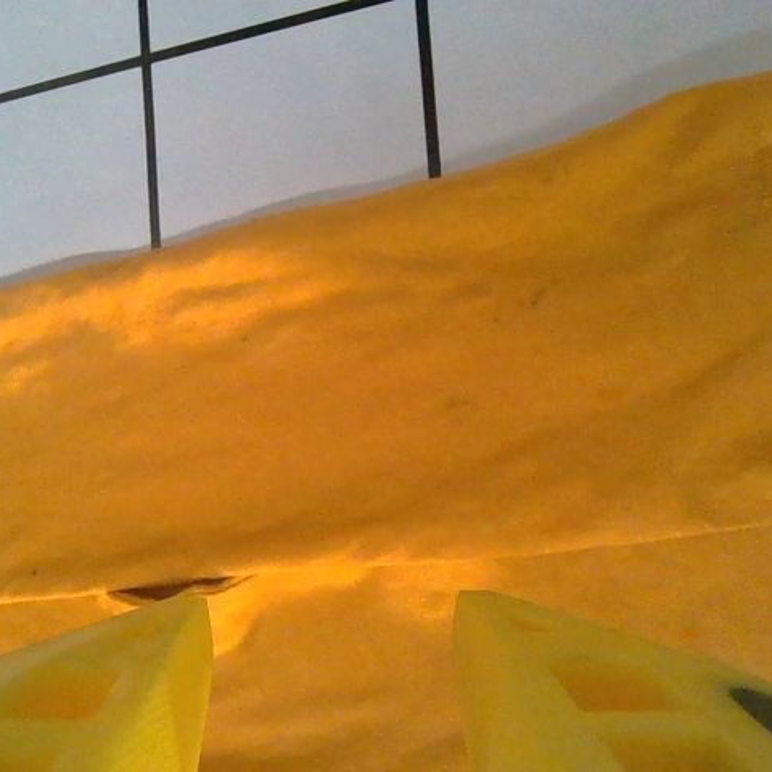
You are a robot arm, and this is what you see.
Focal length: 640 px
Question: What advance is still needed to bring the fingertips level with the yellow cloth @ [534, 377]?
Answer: roughly 10.1 cm

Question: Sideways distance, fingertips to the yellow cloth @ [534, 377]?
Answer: right by 6.1 cm

